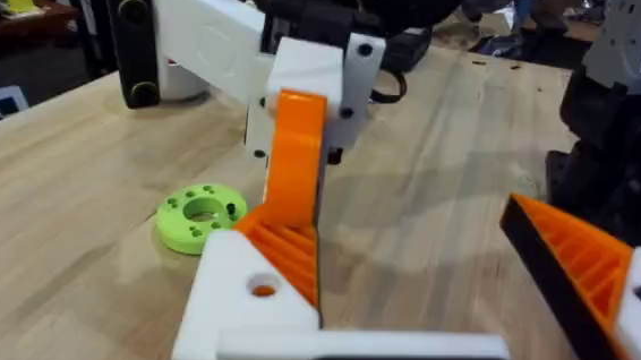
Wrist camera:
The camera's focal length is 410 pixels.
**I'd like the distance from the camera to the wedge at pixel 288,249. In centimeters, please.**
14.3 cm

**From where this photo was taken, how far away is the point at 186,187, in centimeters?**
43.1 cm

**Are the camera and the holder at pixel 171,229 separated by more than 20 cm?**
Yes

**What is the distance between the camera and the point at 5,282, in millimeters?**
344 mm

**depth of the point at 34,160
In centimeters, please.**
49.1 cm

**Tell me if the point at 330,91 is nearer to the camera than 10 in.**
Yes

